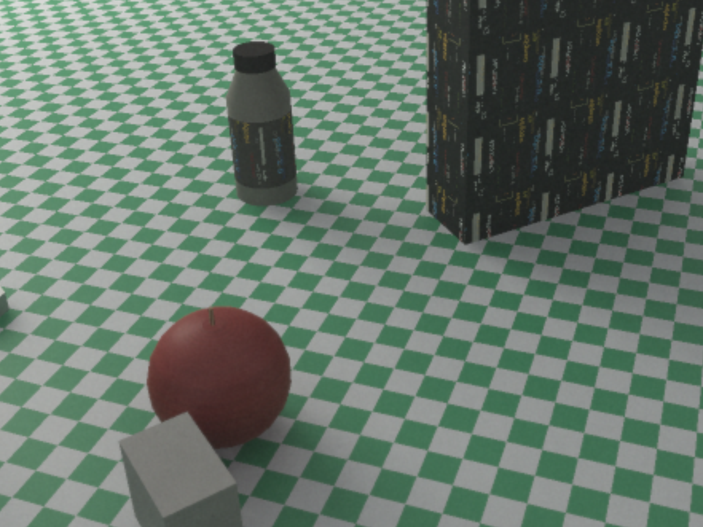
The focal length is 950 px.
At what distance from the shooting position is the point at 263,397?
0.48 meters

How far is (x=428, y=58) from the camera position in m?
0.63

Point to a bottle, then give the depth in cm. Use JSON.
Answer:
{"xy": [260, 128], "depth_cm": 67.9}

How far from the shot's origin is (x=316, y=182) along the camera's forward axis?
0.74 metres

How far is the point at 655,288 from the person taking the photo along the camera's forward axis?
0.61m

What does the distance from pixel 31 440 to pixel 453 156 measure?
312 millimetres

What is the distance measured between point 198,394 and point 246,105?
26.7 cm

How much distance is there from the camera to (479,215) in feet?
2.13

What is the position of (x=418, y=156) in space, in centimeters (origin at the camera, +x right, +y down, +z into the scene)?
(5.5, -8.7, 77.1)

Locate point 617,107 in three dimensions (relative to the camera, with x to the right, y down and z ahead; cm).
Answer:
(18.7, -11.0, 65.7)

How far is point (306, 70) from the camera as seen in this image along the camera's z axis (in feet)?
3.06

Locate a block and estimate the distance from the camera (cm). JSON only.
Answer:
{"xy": [184, 502], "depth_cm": 41.4}

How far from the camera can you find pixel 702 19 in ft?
2.14

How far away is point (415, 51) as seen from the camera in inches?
37.95
